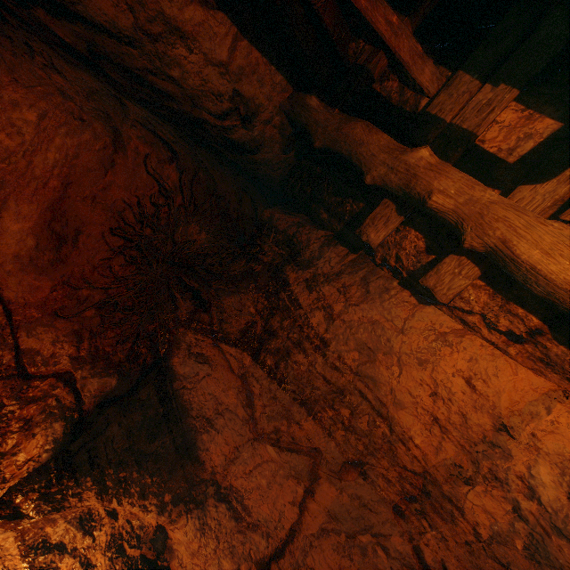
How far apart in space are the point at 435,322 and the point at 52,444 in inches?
145

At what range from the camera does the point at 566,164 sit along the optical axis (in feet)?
5.90

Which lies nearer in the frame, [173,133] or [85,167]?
[85,167]

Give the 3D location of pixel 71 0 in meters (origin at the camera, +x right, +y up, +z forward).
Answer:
(-1.36, 1.81, 1.81)

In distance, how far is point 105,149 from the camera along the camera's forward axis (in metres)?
2.24

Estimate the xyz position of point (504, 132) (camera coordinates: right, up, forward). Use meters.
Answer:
(1.67, 1.16, 2.16)

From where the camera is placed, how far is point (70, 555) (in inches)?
121

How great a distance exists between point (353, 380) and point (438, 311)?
3.17 feet

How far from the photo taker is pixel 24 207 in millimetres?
1994

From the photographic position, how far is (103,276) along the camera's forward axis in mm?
2580

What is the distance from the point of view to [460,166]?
2283 mm

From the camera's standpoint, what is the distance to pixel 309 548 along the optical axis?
2789mm

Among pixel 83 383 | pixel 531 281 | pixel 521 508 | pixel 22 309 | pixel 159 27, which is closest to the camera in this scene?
pixel 531 281

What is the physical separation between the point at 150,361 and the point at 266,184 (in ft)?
8.73

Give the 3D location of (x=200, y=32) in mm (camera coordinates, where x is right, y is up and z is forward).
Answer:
(-640, 1921, 2168)

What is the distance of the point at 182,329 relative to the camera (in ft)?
10.6

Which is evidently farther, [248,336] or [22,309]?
[248,336]

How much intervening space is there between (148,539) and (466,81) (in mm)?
5514

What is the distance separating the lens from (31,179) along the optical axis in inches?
77.6

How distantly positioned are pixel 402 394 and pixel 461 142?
2032 mm

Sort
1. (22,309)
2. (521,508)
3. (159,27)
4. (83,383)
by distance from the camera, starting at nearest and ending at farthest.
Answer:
(521,508) → (159,27) → (22,309) → (83,383)

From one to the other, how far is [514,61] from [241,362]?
3470mm

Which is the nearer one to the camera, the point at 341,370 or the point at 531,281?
the point at 531,281
